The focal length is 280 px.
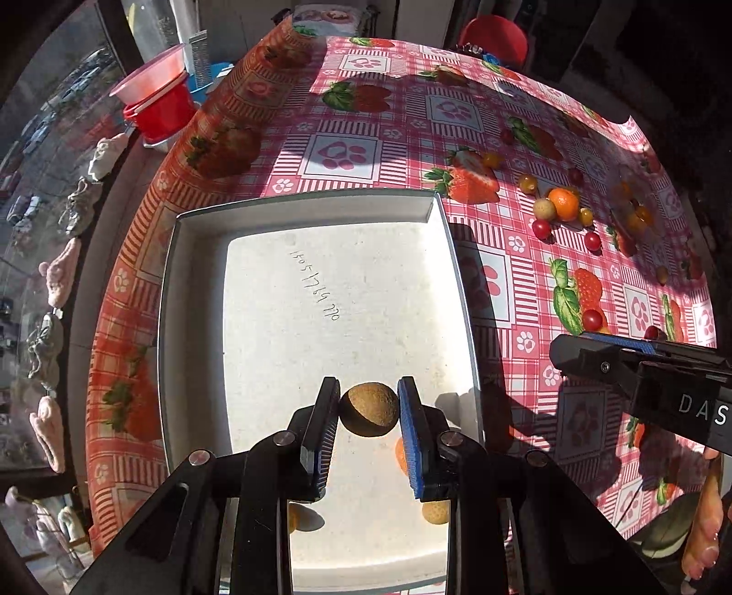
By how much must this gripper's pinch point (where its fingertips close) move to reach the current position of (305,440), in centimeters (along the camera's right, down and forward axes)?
(-1.9, 0.5, -5.2)

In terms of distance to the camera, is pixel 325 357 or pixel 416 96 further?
pixel 416 96

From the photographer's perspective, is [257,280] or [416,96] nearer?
[257,280]

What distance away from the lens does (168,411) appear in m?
0.147

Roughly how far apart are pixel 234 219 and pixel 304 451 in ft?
0.629

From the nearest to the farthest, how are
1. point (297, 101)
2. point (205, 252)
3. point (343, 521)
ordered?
point (343, 521), point (205, 252), point (297, 101)

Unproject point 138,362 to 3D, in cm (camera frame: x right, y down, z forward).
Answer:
(-18.3, 4.0, 16.8)

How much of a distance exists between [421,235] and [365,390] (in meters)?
0.156

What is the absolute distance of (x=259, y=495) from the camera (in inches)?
2.14

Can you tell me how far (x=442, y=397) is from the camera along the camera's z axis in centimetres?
19.4

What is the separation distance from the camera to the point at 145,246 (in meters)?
0.175

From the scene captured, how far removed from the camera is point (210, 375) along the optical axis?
0.601 ft

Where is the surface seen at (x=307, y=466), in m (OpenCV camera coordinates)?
(-0.018, 0.045, 0.072)

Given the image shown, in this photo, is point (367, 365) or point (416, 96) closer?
point (367, 365)

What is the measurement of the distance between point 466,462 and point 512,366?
16.6 cm

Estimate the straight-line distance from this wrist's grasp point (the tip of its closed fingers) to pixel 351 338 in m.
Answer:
0.072

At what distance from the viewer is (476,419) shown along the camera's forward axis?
0.538 feet

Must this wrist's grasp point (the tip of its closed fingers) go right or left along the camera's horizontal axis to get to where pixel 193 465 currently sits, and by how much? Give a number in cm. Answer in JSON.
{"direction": "left", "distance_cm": 5.1}

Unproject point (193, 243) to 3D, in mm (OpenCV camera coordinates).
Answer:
(-146, -57, 197)

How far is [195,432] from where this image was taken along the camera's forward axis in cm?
16.9

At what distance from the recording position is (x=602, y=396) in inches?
8.05

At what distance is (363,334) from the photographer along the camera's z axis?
201 mm

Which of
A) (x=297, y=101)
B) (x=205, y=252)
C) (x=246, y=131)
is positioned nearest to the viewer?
(x=205, y=252)

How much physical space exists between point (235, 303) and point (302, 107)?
0.254 m

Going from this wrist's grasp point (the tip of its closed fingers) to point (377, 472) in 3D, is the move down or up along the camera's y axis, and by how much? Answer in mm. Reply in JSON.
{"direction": "down", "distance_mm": 78}

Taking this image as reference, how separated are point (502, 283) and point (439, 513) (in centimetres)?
19.0

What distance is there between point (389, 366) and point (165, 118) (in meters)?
1.381
